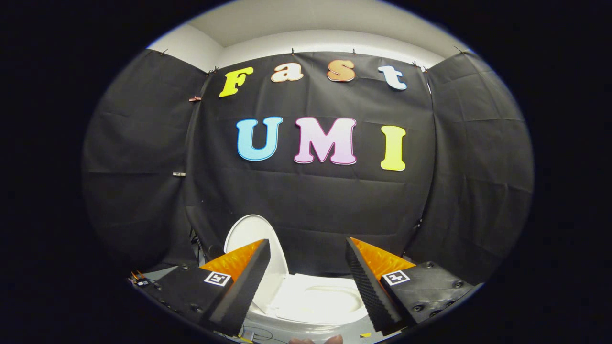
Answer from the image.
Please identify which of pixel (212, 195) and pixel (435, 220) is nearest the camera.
Pixel (435, 220)
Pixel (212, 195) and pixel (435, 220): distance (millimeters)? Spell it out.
One thousand six hundred sixty-one millimetres
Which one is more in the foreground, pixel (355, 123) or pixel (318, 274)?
Pixel (355, 123)
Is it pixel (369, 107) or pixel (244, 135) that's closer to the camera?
Pixel (369, 107)
